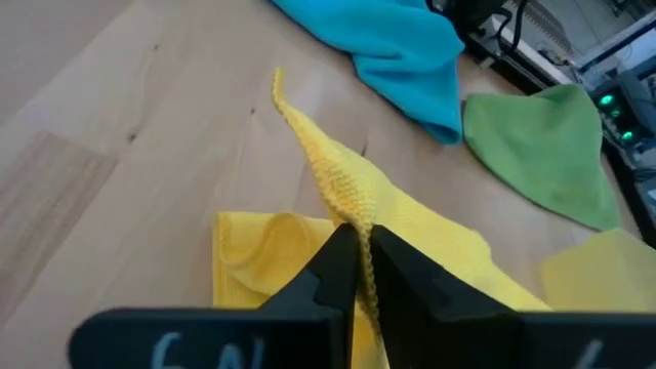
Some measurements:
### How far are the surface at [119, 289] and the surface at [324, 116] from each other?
16.8cm.

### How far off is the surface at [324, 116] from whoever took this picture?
24.8cm.

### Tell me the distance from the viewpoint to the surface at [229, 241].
16.0cm.

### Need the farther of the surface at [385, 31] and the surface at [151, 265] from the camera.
The surface at [385, 31].

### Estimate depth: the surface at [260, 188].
19.4cm.

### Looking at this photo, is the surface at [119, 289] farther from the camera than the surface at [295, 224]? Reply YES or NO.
NO.

